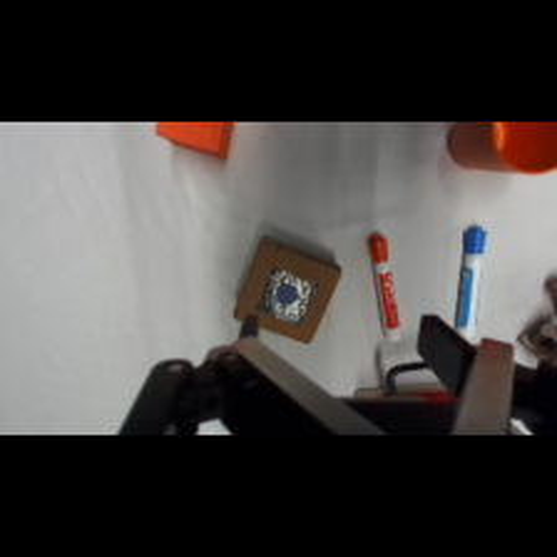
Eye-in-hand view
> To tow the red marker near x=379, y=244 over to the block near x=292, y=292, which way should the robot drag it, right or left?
Left.
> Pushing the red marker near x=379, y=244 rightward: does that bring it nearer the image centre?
No.
